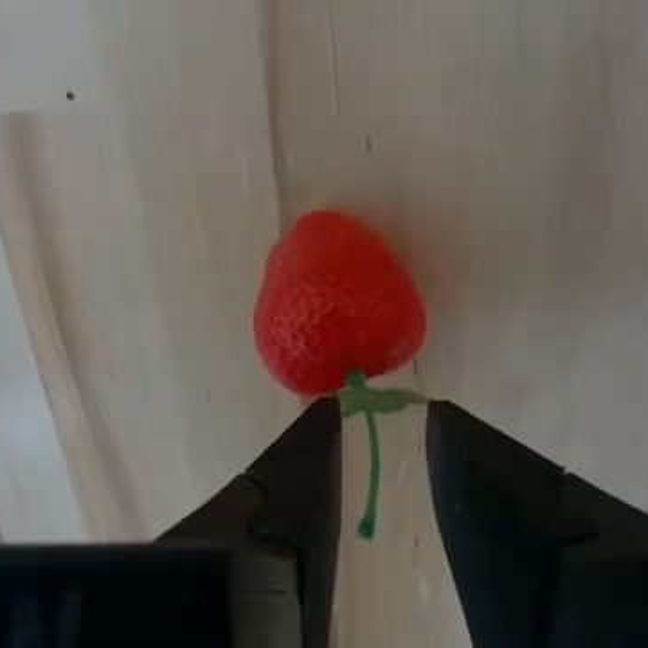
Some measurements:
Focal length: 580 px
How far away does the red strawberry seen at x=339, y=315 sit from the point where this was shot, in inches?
The camera is 5.1 inches from the red strawberry seen at x=339, y=315.
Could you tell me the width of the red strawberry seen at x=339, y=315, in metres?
Roughly 0.037 metres.
